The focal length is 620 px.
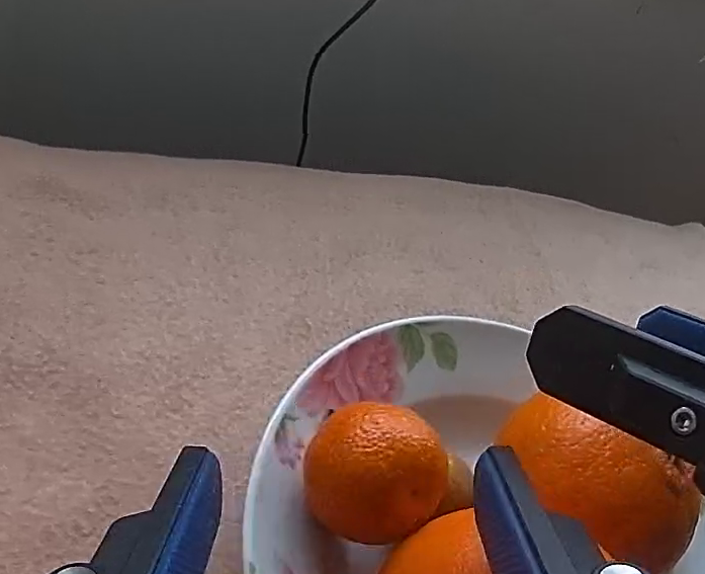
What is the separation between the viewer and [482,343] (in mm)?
225

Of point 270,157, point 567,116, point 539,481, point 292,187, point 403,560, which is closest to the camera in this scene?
point 403,560

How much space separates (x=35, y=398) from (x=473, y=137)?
415mm

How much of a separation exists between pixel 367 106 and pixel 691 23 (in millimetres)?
322

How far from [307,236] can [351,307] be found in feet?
0.137

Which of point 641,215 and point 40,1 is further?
point 641,215

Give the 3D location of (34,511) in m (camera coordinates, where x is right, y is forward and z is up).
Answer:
(-0.090, 0.151, -0.063)

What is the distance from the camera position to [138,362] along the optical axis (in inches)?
7.78

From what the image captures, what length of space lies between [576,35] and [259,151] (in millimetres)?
273

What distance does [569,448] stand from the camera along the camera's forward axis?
0.542 ft

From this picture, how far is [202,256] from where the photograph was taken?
244 millimetres

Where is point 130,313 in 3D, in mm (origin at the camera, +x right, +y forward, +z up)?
(-79, 211, -9)

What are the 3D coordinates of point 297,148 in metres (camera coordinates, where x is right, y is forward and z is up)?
(-0.041, 0.458, 0.104)

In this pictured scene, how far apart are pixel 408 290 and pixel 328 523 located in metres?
0.139

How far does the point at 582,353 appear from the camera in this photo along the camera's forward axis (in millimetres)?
118

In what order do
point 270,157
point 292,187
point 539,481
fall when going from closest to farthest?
point 539,481 → point 292,187 → point 270,157

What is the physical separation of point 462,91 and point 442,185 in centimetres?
15.5

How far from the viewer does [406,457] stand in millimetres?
150

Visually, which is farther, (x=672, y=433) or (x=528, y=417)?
(x=528, y=417)

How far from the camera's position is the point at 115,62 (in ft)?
1.195

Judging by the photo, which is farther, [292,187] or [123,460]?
[292,187]

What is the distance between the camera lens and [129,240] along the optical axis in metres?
0.235

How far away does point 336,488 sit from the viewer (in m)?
0.148
